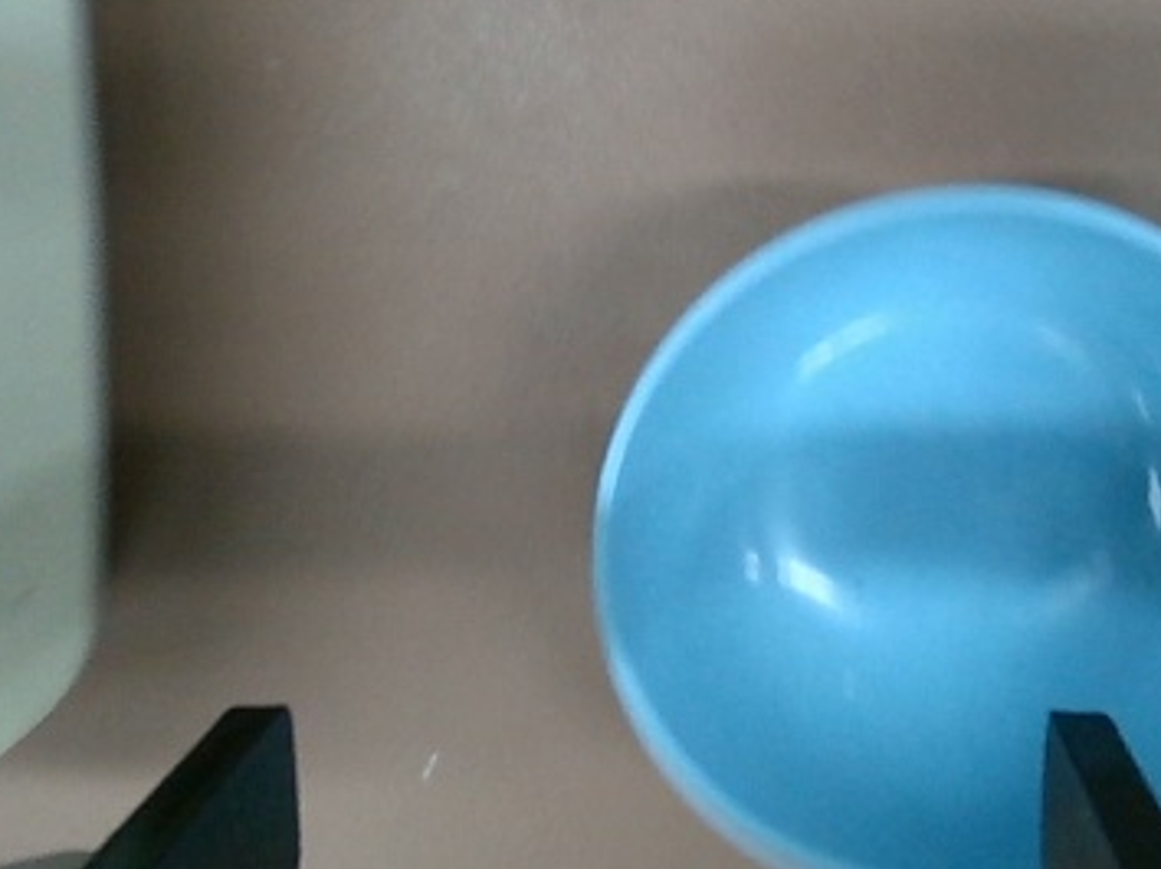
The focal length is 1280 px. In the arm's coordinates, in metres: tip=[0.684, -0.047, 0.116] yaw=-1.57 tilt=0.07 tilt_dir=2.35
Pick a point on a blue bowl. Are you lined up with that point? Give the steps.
Blue bowl: pixel (975, 464)
Going straight down, the gripper lands at: (718, 556)
Offset right in the picture: about 0.053 m
Offset up in the picture: about 0.015 m
Picture right, in the arm's axes = (cos(yaw), sin(yaw)) = (cos(-1.57), sin(-1.57)) = (0.001, -1.000)
Picture up, in the arm's axes = (-sin(yaw), cos(yaw)) = (1.000, 0.001)
Move = offset right * picture right + offset up * picture up = 0.053 * (0.001, -1.000) + 0.015 * (1.000, 0.001) = (0.015, -0.053) m
New position = tip + move = (0.684, -0.047) + (0.015, -0.053) = (0.699, -0.100) m
Distance to move = sqrt(0.015^2 + (-0.053)^2) = 0.055 m
Lined up (within 0.02 m)? 0.055 >= 0.02, so no
